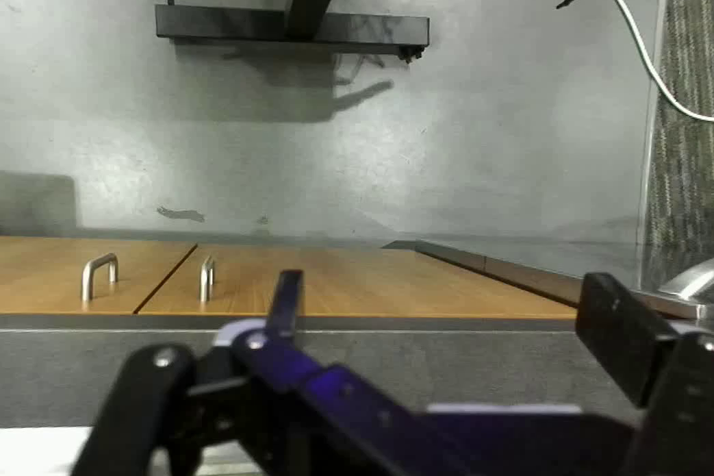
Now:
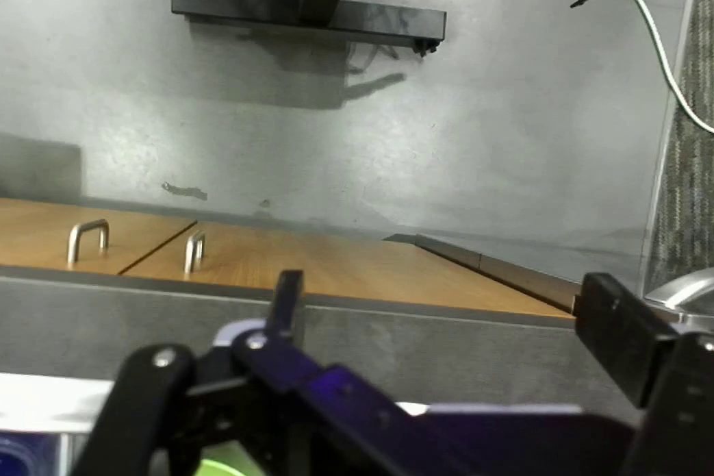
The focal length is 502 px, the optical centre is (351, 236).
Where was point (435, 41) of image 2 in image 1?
[420, 47]
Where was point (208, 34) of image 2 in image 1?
[194, 55]
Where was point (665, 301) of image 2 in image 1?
[678, 293]
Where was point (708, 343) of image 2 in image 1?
on the gripper
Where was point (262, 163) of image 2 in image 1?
[256, 180]
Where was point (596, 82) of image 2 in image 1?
[579, 76]
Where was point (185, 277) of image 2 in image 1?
[202, 307]
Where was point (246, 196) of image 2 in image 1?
[242, 214]
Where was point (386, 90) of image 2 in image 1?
[374, 98]
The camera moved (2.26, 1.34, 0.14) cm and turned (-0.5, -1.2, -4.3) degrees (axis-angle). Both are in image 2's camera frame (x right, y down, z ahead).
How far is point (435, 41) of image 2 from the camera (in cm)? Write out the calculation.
Same point in image 1: (420, 47)
Lens distortion: small
Without the rotation = (420, 47) rotated by (0.5, 1.2, 4.3) degrees = (445, 47)
Parallax in x = 445 - 435 = 10 px
Pixels from centre = 445 - 351 = 94 px
Depth = (focal length * move right - pixels from centre * move ahead) / parallax = (502 * 2.26 - 94 * 0.14) / 10 = (1134.52 - 13.16) / 10 = 1121.36 / 10 = 112.1 cm
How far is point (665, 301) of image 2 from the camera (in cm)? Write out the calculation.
Same point in image 1: (678, 293)
Lens distortion: small
Without the rotation = (678, 293) rotated by (0.5, 1.2, 4.3) degrees = (688, 314)
Parallax in x = 688 - 665 = 23 px
Pixels from centre = 688 - 351 = 337 px
Depth = (focal length * move right - pixels from centre * move ahead) / parallax = (502 * 2.26 - 337 * 0.14) / 23 = (1134.52 - 47.18) / 23 = 1087.34 / 23 = 47.3 cm
